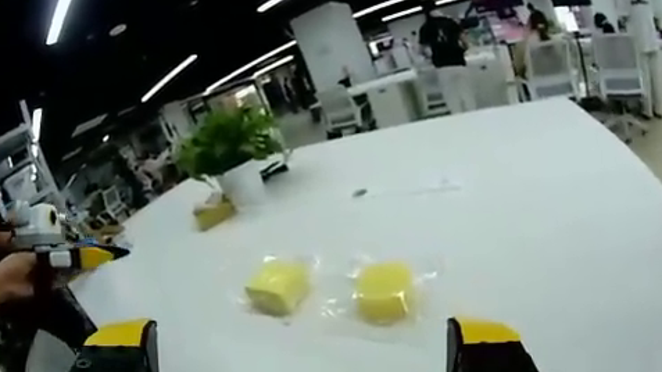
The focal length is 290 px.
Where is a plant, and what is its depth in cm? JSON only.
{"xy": [229, 138], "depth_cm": 89.8}
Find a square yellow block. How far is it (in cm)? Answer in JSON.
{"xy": [386, 289], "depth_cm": 33.1}
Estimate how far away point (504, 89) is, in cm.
240.7
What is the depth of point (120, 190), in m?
4.919
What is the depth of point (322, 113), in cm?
371.8
